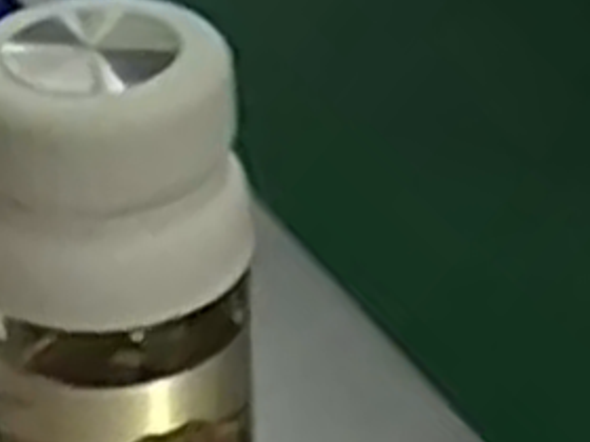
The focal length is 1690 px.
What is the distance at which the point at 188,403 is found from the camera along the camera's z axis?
61.7 cm

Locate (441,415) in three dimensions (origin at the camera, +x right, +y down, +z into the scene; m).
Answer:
(0.062, 0.083, 0.724)

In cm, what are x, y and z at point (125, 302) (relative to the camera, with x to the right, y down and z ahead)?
(-5.4, 2.6, 54.2)

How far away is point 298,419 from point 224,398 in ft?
0.26

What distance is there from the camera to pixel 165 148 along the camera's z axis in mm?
523

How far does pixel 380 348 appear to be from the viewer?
0.73 m

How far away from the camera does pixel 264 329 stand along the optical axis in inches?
27.70

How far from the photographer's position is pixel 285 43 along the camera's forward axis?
5.268 feet

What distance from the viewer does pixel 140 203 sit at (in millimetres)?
528

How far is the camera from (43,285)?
0.53 m

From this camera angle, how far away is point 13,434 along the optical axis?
612 millimetres

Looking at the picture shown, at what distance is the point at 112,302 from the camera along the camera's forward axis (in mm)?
539

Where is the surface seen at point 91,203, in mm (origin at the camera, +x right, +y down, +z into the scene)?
(-62, -6, 517)
